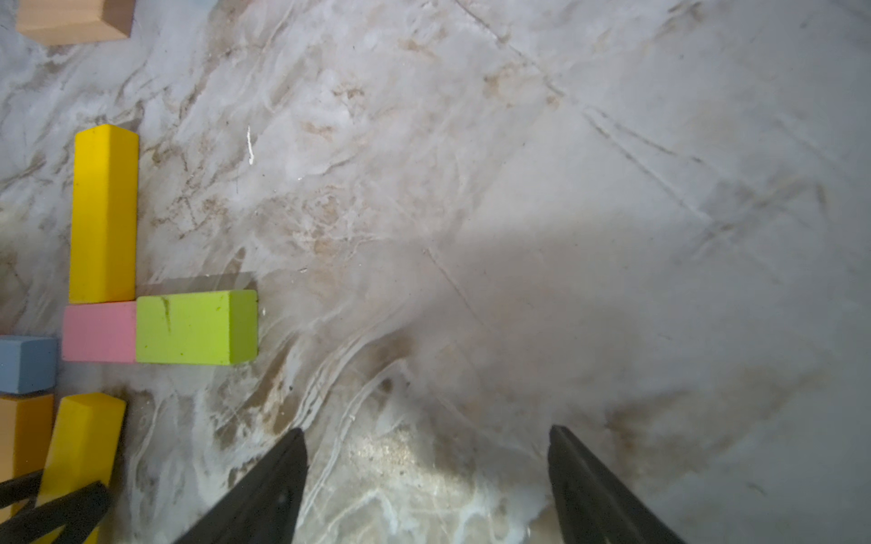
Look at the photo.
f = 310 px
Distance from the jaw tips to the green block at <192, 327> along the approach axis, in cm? Roughly 4.7 cm
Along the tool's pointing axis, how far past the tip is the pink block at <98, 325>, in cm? Roughly 6.3 cm
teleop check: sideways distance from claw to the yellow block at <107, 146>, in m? 0.174 m to the left
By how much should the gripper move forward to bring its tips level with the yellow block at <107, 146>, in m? Roughly 0.109 m
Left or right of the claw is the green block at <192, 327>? Left
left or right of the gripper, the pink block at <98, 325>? Left
